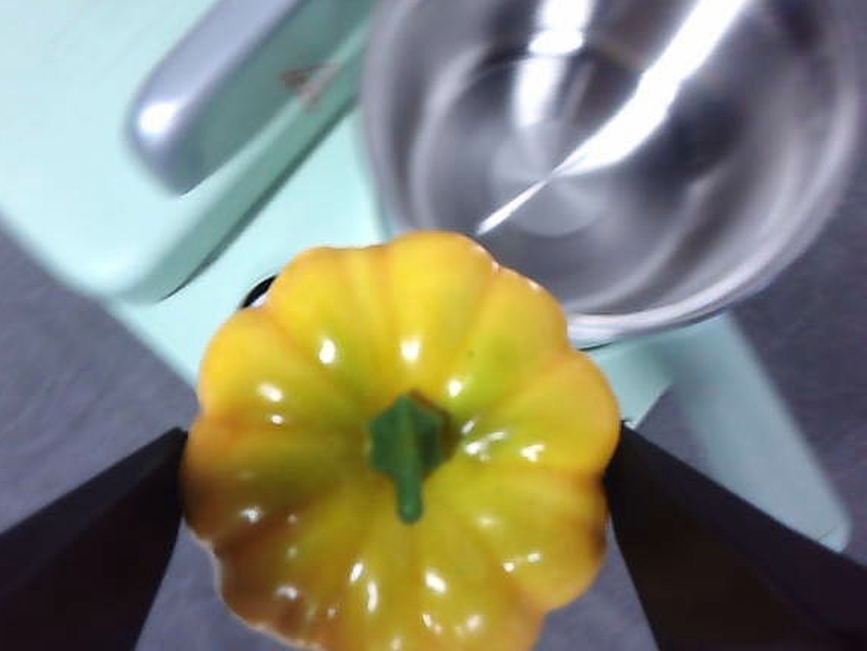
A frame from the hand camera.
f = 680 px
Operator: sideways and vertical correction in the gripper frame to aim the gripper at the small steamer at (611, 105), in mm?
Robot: You'd move 89 millimetres to the right and 39 millimetres up.
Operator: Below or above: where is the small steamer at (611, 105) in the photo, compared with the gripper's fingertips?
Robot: The small steamer at (611, 105) appears above the gripper's fingertips in the photo.
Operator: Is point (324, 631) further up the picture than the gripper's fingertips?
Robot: No.
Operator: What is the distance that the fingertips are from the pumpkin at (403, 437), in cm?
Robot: Estimated at 3.4 centimetres.
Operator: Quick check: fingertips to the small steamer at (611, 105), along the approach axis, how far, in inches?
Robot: Approximately 7.4 inches.
